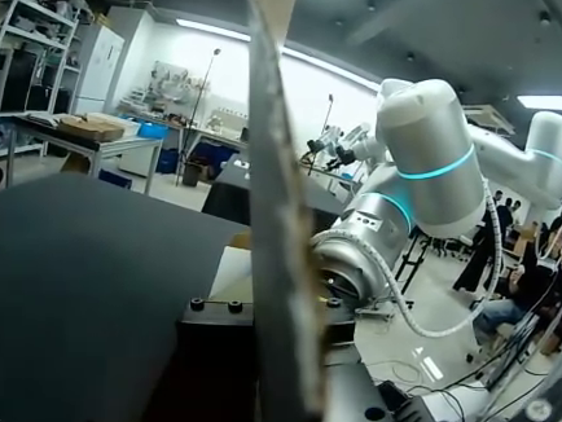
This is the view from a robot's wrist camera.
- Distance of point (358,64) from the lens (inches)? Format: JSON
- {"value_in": 164.8}
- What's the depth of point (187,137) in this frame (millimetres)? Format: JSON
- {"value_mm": 4014}
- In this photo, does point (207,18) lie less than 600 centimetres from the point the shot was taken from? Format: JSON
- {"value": true}
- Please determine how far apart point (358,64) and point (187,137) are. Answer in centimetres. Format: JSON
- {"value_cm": 323.0}
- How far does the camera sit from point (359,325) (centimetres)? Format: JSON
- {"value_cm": 173.7}
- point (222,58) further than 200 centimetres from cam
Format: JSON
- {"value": true}
